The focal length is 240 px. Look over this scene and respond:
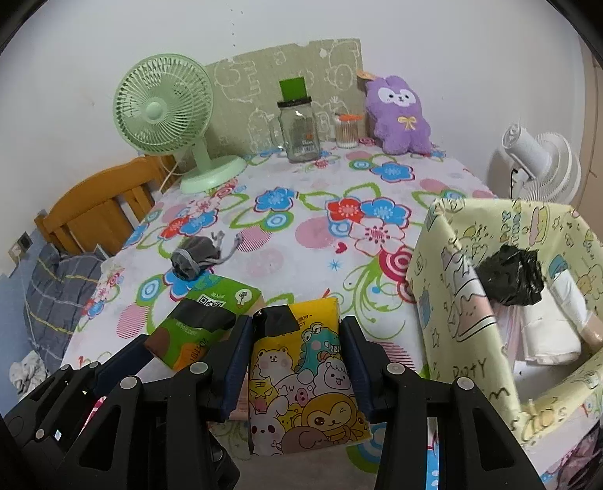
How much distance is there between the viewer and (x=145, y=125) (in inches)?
13.40

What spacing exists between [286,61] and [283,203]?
397 mm

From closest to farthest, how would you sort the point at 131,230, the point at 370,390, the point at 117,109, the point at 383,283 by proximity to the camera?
the point at 370,390 < the point at 383,283 < the point at 117,109 < the point at 131,230

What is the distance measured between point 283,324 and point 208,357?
0.039 m

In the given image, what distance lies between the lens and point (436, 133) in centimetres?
56.6

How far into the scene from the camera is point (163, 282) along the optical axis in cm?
28.5

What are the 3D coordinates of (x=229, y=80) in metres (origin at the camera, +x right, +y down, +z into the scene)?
(-0.179, -0.421, 0.491)

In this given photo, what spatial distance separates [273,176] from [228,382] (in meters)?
0.445

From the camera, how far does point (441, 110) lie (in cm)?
51.8

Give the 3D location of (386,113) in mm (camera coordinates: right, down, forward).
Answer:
(185, -290, 448)

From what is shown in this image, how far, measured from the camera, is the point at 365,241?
279mm

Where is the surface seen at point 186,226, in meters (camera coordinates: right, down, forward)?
(-0.199, -0.034, 0.385)

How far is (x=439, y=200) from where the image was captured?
0.147m

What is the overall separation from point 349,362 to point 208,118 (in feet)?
1.515

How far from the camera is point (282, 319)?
0.109 metres

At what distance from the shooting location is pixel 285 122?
1.468 ft

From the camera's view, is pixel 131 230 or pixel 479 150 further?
pixel 131 230

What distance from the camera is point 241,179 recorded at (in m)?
0.491

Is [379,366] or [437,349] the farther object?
[437,349]

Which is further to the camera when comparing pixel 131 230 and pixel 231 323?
pixel 131 230

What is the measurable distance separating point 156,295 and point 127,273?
0.366 ft

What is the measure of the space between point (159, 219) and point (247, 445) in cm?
44.9

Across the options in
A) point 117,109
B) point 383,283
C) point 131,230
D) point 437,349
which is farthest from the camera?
point 131,230
